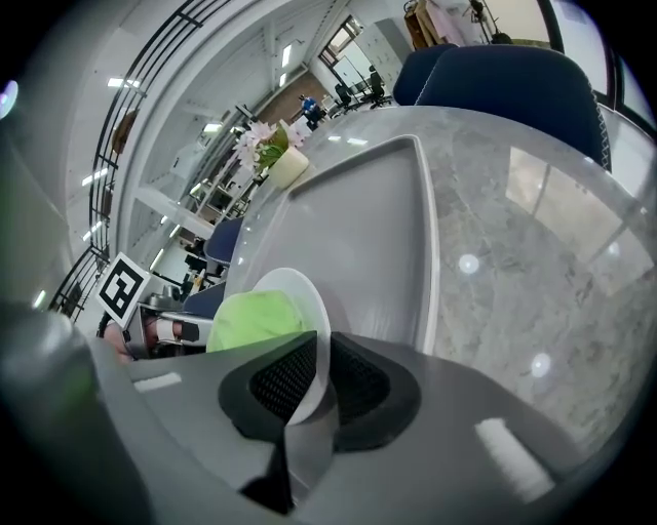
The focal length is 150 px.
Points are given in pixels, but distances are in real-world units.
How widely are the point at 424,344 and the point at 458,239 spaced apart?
0.088 meters

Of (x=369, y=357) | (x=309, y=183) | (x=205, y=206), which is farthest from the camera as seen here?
(x=205, y=206)

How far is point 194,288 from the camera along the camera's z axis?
943mm

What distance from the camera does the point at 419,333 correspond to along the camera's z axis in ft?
0.276

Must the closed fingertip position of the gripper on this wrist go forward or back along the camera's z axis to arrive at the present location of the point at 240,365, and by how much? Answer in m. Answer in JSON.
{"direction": "back", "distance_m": 0.049}

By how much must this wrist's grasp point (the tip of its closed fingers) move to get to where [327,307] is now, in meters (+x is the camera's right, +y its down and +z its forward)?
(0.009, -0.004, 0.041)

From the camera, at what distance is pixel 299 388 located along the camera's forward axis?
83 mm

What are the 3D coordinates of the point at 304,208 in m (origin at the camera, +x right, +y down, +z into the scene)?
(-0.038, -0.087, 0.267)

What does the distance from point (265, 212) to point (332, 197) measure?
1.088ft

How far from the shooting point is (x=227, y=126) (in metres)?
1.681

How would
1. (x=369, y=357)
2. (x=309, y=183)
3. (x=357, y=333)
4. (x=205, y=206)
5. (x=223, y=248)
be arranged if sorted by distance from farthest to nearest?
1. (x=205, y=206)
2. (x=223, y=248)
3. (x=309, y=183)
4. (x=357, y=333)
5. (x=369, y=357)

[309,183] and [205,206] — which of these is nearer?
[309,183]

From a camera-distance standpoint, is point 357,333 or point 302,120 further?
point 302,120

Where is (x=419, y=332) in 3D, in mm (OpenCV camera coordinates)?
(60, 48, 84)

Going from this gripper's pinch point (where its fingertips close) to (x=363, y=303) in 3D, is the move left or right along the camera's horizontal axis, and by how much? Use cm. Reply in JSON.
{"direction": "right", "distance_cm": 3.9}

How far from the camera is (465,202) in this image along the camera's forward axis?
10.9 centimetres

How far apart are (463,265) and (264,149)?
0.464 meters

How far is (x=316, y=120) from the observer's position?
3756 mm

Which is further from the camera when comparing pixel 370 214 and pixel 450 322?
pixel 370 214

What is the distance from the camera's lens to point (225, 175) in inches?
87.03

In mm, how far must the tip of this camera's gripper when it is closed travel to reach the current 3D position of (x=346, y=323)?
33

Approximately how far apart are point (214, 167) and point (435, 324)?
133.43 inches

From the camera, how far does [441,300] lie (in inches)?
3.76

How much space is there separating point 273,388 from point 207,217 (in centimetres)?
354.8

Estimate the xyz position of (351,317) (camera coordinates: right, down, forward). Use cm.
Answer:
(2.2, 5.1, 12.7)

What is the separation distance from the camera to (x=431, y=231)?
91 mm

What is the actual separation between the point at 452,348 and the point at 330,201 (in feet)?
0.721
